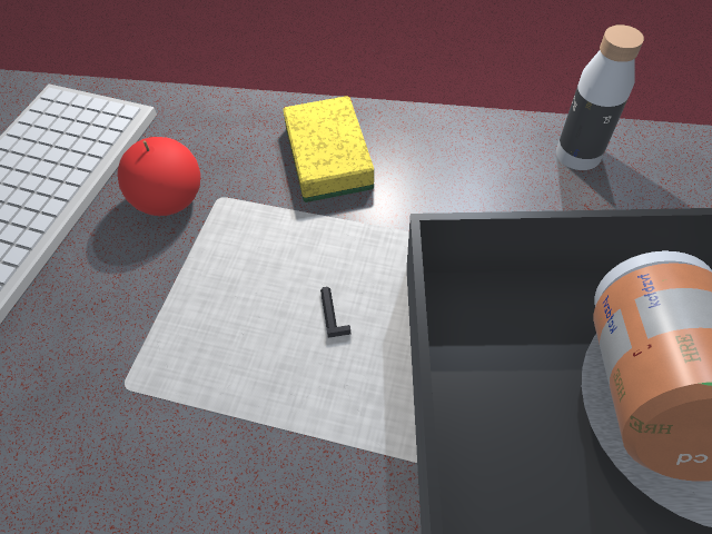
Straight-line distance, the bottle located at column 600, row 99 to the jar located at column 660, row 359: 258 millimeters.
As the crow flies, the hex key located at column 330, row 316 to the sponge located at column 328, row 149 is 168 millimeters.
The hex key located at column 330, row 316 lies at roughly 485 millimeters from the camera.
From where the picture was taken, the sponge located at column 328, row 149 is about 562 millimeters away.
